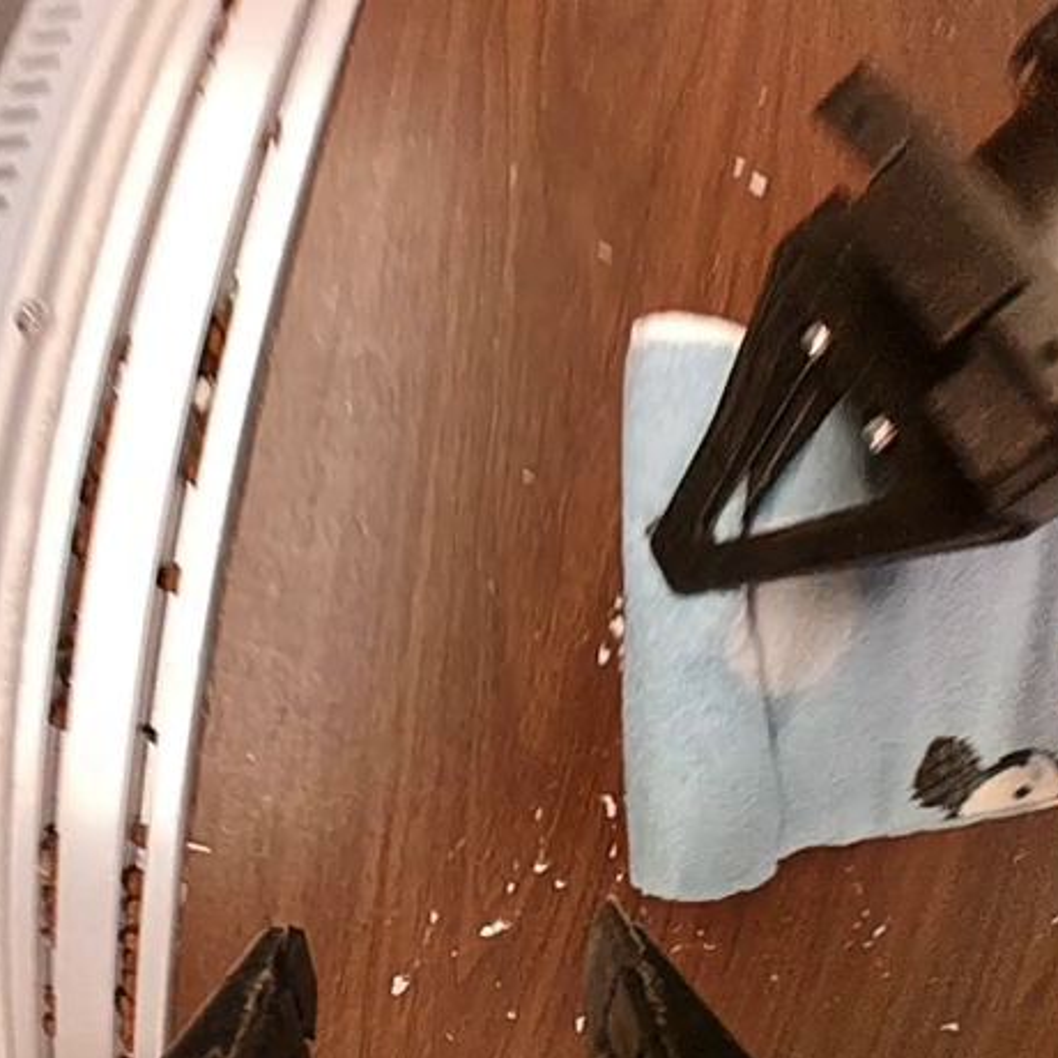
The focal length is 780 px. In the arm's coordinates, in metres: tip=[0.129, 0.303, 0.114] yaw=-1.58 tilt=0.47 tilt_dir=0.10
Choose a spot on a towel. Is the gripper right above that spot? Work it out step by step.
Towel: pixel (895, 702)
Spot straight below the gripper: (474, 781)
Error right in the image ≈ 0.106 m
Error up in the image ≈ 0.018 m
Image right, in the arm's axes = (cos(yaw), sin(yaw)) = (cos(-1.58), sin(-1.58)) = (-0.009, -1.000)
Image up, in the arm's axes = (-sin(yaw), cos(yaw)) = (1.000, -0.009)
Move = error right × image right + error up × image up = 0.106 × (-0.009, -1.000) + 0.018 × (1.000, -0.009) = (0.017, -0.106) m
Target = tip + move = (0.129, 0.303) + (0.017, -0.106) = (0.146, 0.197) m
Distance to move = √(0.017² + (-0.106)²) = 0.107 m
Lined up (within 0.02 m)? 0.107 ≥ 0.02, so no
